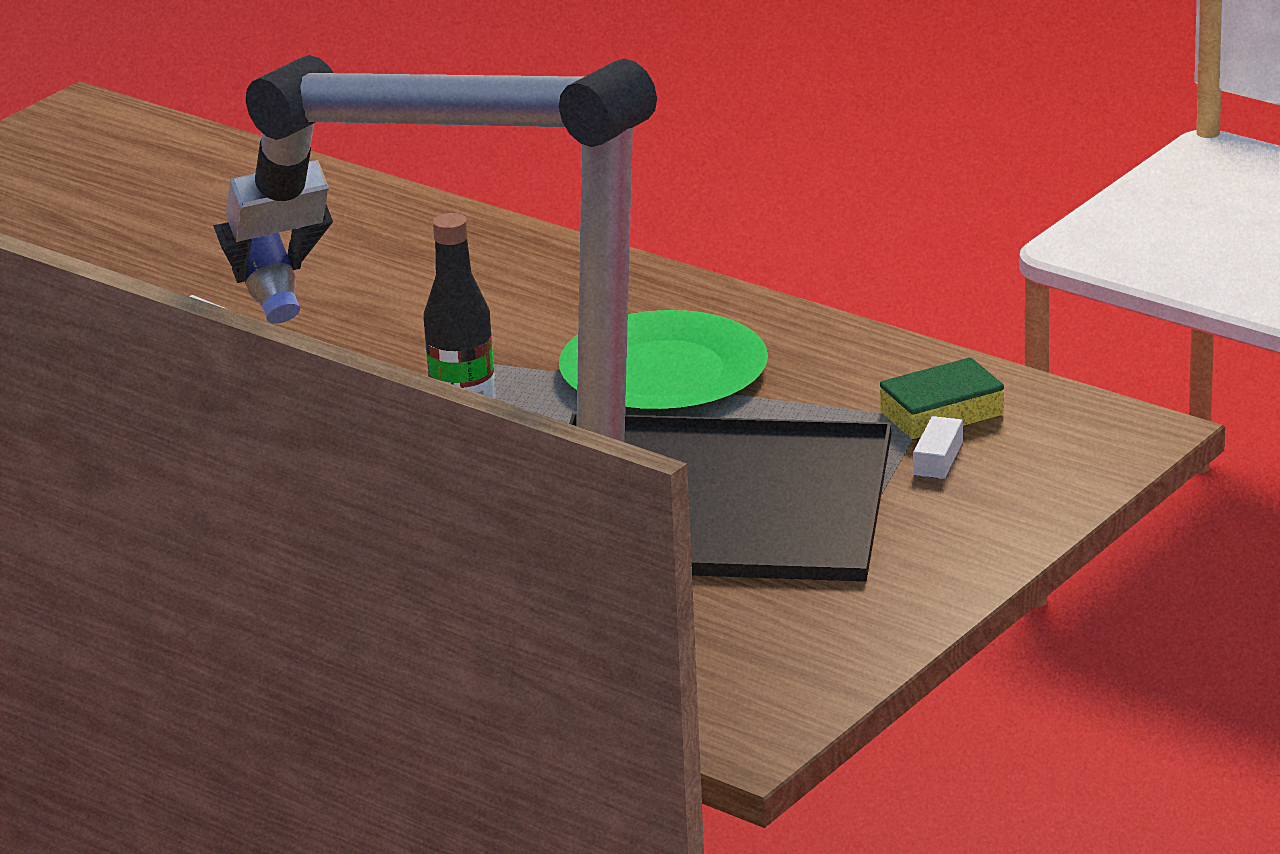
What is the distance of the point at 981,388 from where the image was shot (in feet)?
11.85

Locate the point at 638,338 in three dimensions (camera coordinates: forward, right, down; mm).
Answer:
(3785, -1, -85)

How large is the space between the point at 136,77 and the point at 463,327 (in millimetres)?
2723

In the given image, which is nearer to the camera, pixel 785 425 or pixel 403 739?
pixel 403 739

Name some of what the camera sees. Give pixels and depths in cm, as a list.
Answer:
- box (938, 447): 353.9 cm
- bottle (272, 279): 337.7 cm

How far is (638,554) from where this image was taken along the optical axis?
2.91 metres

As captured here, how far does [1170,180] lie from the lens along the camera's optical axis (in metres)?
4.61

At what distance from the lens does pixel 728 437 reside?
3615 mm

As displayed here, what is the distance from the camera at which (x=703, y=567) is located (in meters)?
3.40

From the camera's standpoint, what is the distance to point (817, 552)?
3.43 metres

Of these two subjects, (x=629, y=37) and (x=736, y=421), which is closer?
(x=736, y=421)

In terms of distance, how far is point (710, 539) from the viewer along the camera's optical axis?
136.09 inches

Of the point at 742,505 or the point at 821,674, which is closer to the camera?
the point at 821,674

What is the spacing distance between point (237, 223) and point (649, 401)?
52.4cm

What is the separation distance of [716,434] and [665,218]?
79.99 inches

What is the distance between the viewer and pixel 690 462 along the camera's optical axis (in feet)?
11.74

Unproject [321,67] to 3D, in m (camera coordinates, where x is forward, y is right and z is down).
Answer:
(3.177, -0.256, -0.289)

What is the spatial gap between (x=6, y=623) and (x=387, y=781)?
437 millimetres
